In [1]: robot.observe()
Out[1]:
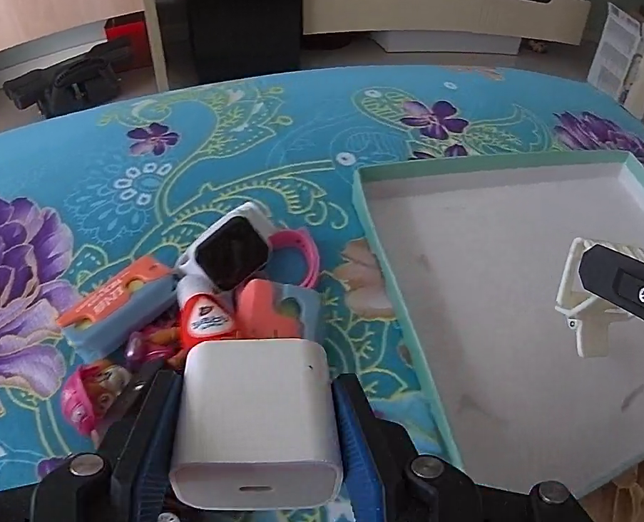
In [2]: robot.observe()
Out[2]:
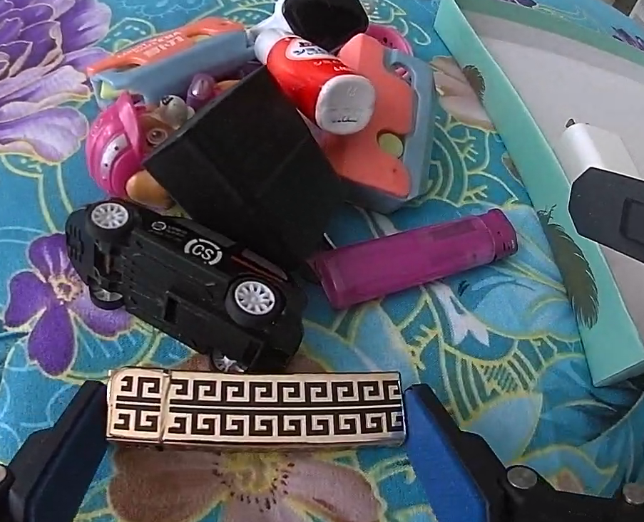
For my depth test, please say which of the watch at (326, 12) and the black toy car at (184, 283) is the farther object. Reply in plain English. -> It's the watch.
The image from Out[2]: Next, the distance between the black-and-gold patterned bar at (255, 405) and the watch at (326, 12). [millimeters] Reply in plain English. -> Approximately 162 millimetres.
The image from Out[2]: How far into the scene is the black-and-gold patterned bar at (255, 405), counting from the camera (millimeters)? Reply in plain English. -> 107 millimetres or so.
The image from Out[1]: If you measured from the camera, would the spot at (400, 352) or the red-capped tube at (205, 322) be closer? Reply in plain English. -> Going with the red-capped tube at (205, 322).
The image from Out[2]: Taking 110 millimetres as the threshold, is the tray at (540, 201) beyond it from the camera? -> Yep
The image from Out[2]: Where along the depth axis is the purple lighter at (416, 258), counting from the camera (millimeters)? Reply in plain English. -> Looks like 146 millimetres.
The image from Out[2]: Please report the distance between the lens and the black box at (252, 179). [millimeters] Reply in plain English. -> It's about 111 millimetres away.
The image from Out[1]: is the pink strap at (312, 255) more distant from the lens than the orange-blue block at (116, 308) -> Yep
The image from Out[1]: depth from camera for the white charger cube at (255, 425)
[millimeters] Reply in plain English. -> About 98 millimetres.
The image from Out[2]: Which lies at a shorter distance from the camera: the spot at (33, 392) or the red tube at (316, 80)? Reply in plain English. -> Going with the spot at (33, 392).
